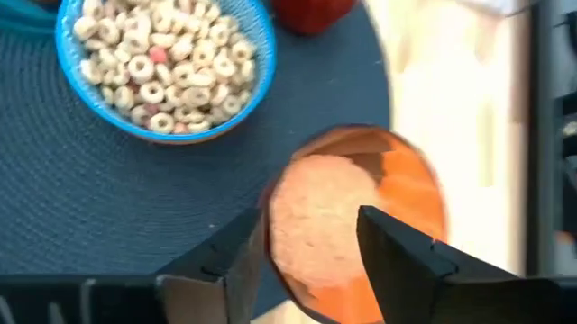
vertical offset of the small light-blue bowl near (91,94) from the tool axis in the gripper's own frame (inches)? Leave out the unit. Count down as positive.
-1.4
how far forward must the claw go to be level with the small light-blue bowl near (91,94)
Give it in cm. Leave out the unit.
6.6
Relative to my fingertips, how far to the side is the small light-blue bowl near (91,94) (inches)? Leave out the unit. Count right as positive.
-4.6
